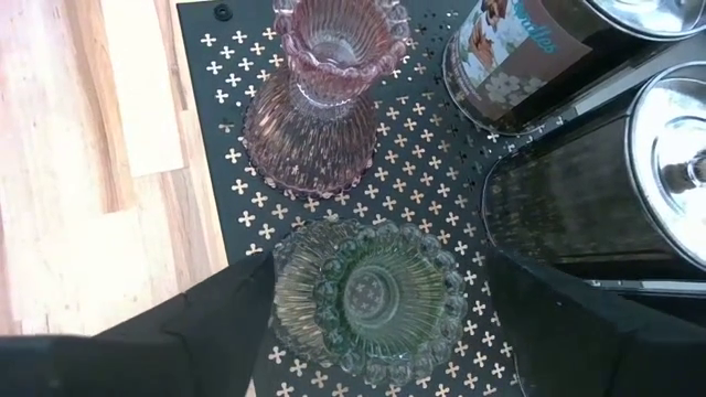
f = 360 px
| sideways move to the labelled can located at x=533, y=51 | 66 millimetres right |
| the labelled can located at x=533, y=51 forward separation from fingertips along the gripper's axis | 65 millimetres |
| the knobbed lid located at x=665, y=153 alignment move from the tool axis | 96 millimetres right, then 28 millimetres up |
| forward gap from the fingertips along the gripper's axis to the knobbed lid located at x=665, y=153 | 23 millimetres |
